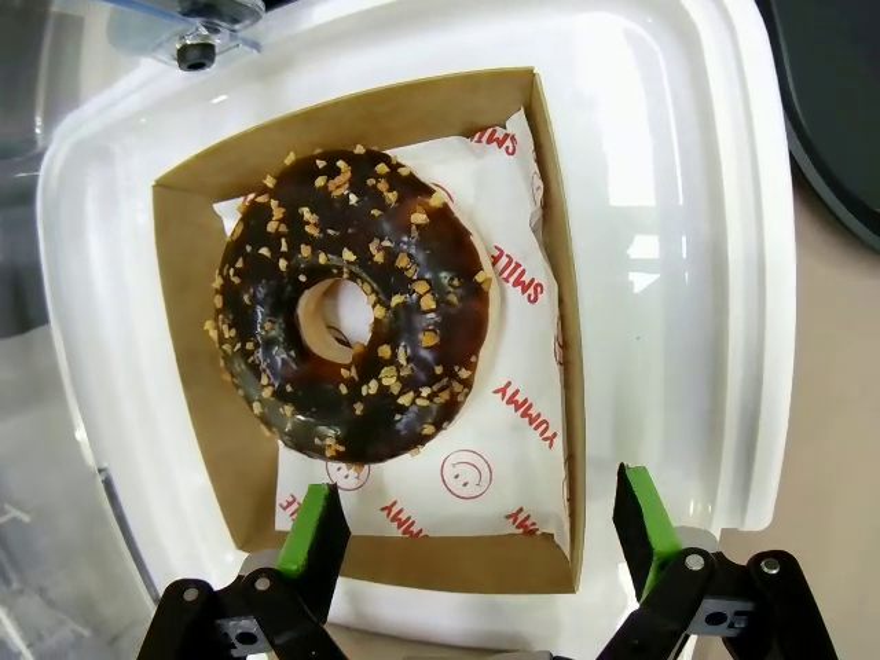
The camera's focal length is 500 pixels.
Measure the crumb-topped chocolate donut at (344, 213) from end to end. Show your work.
Physical span ~ 8.8 cm
Edges: (309, 454), (394, 158)
Apparent span = sqrt((394 - 309)**2 + (454 - 158)**2) = 308 px
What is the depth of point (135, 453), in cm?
22.9
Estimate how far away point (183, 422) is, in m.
0.212
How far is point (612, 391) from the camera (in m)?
0.145
